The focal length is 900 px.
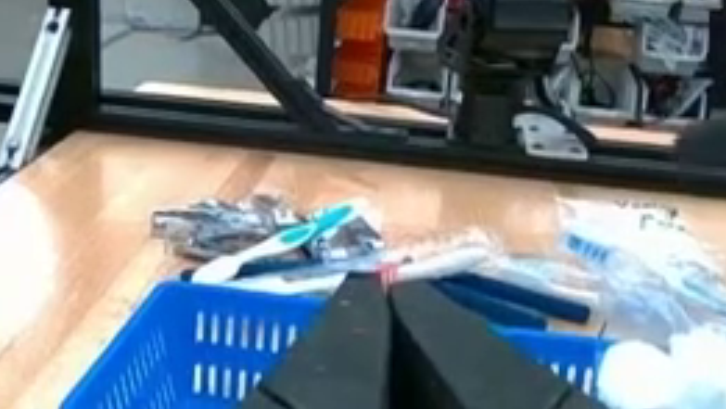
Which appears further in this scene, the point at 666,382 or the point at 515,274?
the point at 515,274

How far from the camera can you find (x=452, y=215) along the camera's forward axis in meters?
0.66

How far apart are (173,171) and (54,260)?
0.582 ft

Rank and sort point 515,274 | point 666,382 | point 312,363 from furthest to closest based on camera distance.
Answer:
point 515,274 > point 666,382 > point 312,363

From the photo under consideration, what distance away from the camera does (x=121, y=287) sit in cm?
50.6

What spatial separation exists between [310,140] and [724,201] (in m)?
0.33

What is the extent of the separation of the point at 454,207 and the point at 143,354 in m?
0.35

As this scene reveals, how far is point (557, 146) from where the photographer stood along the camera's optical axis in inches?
29.96

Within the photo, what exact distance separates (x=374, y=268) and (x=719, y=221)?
29.6cm

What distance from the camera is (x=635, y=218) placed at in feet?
2.14

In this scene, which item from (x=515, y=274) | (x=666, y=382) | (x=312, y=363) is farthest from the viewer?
(x=515, y=274)

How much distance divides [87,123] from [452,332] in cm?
72.9

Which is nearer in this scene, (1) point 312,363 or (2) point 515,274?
(1) point 312,363

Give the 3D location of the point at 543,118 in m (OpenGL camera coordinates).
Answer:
(0.152, 0.075, -0.775)

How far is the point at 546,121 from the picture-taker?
0.78 meters

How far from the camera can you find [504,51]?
2.372ft

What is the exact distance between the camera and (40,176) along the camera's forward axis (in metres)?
0.66

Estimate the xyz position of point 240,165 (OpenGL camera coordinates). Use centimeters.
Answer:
(-10.0, 3.2, -72.0)

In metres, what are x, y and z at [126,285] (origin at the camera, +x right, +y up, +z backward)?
(-0.137, -0.046, -0.511)

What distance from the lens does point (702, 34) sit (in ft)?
7.05

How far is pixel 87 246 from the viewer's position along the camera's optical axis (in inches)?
21.75

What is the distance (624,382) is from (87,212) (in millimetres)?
396
